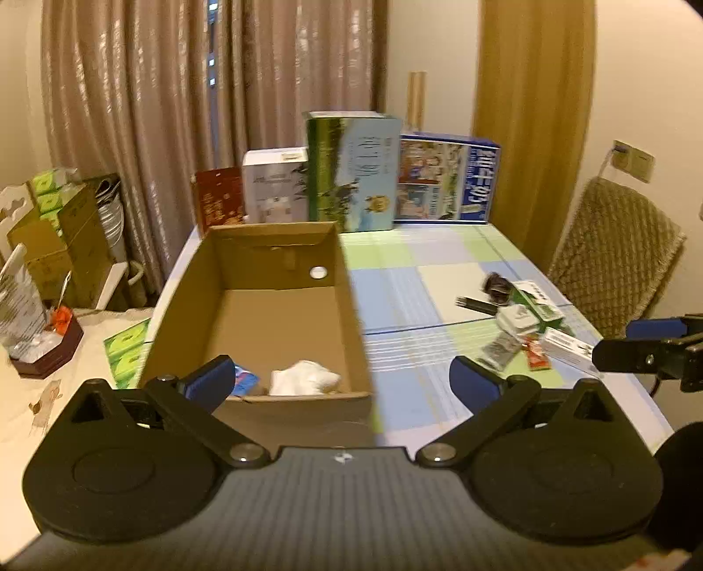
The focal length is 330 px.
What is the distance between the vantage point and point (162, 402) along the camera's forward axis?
2.94 inches

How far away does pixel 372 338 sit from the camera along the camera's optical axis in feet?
1.624

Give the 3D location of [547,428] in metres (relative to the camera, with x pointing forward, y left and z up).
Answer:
(0.060, -0.048, -0.035)

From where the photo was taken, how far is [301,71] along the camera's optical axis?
50.40 inches

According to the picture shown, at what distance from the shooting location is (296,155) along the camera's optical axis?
0.673 m

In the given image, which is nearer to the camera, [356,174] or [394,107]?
[356,174]

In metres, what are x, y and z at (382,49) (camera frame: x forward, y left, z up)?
(1.290, -0.188, 1.096)

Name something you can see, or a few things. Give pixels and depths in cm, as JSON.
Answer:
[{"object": "green-white box", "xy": [536, 302], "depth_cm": 52.0}, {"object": "crumpled white cloth", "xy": [306, 378], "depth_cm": 36.5}, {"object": "open cardboard box", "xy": [281, 325], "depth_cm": 50.6}, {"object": "checked tablecloth", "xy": [409, 281], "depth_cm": 61.8}, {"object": "blue carton", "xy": [448, 180], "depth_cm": 76.7}, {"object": "blue packet", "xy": [244, 379], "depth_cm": 37.4}]

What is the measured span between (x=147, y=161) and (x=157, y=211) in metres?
0.272

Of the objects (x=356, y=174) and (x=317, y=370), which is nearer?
(x=317, y=370)

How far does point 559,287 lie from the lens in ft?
3.302

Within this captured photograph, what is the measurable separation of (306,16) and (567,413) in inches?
64.47

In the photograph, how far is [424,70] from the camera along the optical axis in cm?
98.7

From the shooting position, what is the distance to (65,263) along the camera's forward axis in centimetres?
81.5

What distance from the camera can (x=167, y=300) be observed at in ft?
1.778

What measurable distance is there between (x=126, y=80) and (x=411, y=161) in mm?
1414

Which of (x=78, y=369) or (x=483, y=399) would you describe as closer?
(x=483, y=399)

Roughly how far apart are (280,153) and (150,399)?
67.3cm
